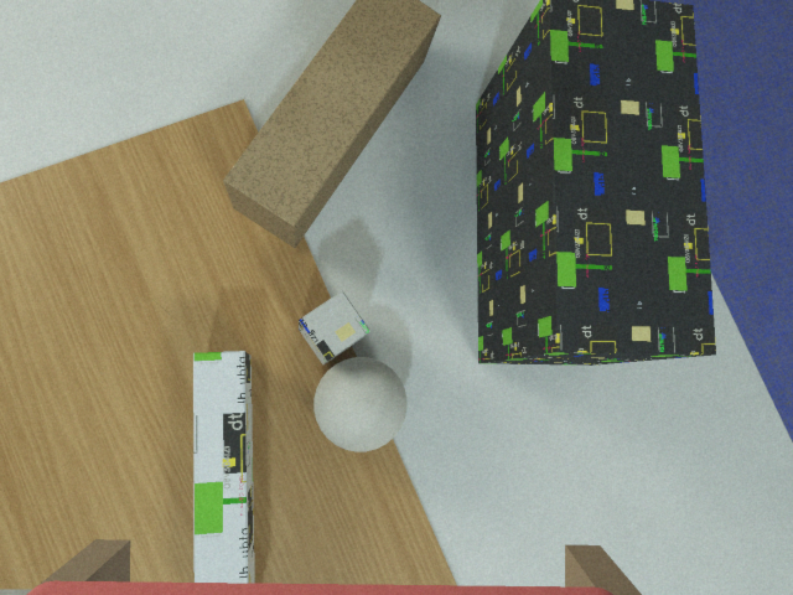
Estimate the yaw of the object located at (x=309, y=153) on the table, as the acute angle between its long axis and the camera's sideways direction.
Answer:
58 degrees
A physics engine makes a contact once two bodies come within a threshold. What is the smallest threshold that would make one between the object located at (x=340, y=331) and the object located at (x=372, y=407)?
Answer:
4 mm
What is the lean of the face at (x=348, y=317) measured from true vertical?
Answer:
90 degrees
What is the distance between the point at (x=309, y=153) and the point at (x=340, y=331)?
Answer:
107 mm
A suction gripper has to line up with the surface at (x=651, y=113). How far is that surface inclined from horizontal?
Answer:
0 degrees
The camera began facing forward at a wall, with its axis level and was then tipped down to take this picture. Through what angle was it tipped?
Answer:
78 degrees
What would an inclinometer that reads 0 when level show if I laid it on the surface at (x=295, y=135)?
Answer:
0 degrees
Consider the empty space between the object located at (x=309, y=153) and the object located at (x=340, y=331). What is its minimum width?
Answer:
46 mm
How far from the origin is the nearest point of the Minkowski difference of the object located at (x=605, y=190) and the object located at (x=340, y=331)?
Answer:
81 mm
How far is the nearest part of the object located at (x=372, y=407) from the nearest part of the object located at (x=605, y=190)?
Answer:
59 mm
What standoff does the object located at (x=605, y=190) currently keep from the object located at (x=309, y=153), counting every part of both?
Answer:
48 mm
